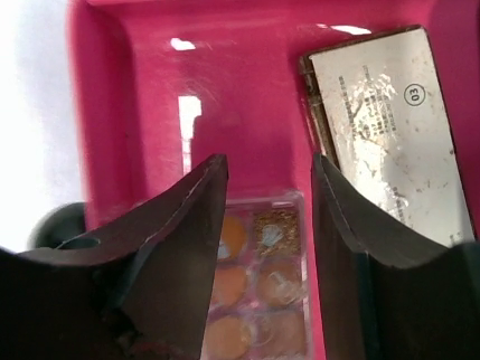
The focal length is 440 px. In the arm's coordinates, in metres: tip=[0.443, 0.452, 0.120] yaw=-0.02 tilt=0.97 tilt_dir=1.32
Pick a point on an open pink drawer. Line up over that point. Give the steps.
Open pink drawer: pixel (153, 54)
Where the gripper would land: (250, 160)
Offset right in the image ~ -0.038 m
Offset up in the image ~ 0.041 m
Image right, in the arm's axes = (cos(yaw), sin(yaw)) = (cos(-0.02), sin(-0.02)) = (1.000, -0.020)
Image up, in the arm's axes = (-sin(yaw), cos(yaw)) = (0.020, 1.000)
Move = offset right * image right + offset up * image up = -0.038 * (1.000, -0.020) + 0.041 * (0.020, 1.000) = (-0.037, 0.042) m
Target = tip + move = (0.443, 0.452) + (-0.037, 0.042) = (0.406, 0.494) m
Distance to move = sqrt((-0.037)**2 + 0.042**2) = 0.056 m
Lined up already (within 0.02 m)? 0.056 >= 0.02, so no
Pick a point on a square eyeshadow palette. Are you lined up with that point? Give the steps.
Square eyeshadow palette: pixel (264, 289)
Where the gripper would land: (250, 160)
Offset right in the image ~ 0.006 m
Offset up in the image ~ -0.050 m
Image right, in the arm's axes = (cos(yaw), sin(yaw)) = (cos(-0.02), sin(-0.02)) = (1.000, -0.020)
Image up, in the arm's axes = (-sin(yaw), cos(yaw)) = (0.020, 1.000)
Move = offset right * image right + offset up * image up = 0.006 * (1.000, -0.020) + (-0.050) * (0.020, 1.000) = (0.005, -0.050) m
Target = tip + move = (0.443, 0.452) + (0.005, -0.050) = (0.448, 0.402) m
Distance to move = sqrt(0.005**2 + (-0.050)**2) = 0.050 m
Lined up (within 0.02 m)? 0.050 >= 0.02, so no
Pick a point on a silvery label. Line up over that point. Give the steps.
Silvery label: pixel (387, 127)
Where the gripper would land: (250, 160)
Offset right in the image ~ 0.049 m
Offset up in the image ~ 0.014 m
Image right, in the arm's axes = (cos(yaw), sin(yaw)) = (cos(-0.02), sin(-0.02)) = (1.000, -0.020)
Image up, in the arm's axes = (-sin(yaw), cos(yaw)) = (0.020, 1.000)
Move = offset right * image right + offset up * image up = 0.049 * (1.000, -0.020) + 0.014 * (0.020, 1.000) = (0.049, 0.013) m
Target = tip + move = (0.443, 0.452) + (0.049, 0.013) = (0.492, 0.465) m
Distance to move = sqrt(0.049**2 + 0.013**2) = 0.051 m
Lined up already (within 0.02 m)? 0.051 >= 0.02, so no
